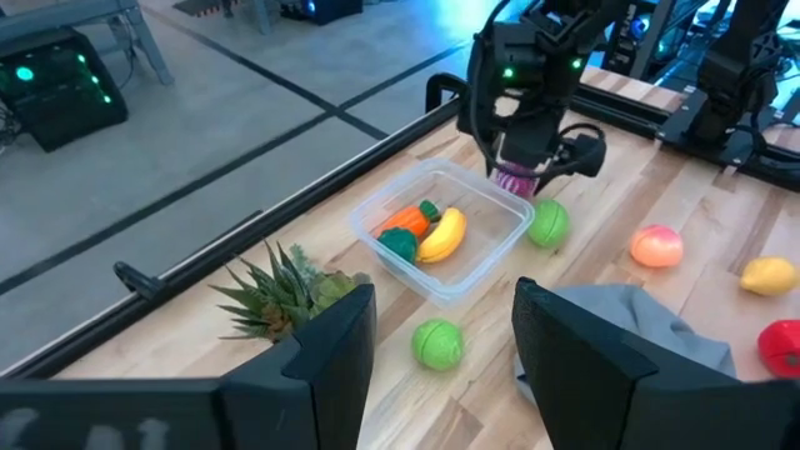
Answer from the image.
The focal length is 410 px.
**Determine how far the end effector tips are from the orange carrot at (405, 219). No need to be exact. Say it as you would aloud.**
sixteen inches

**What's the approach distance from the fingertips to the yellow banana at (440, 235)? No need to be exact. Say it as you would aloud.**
fourteen inches

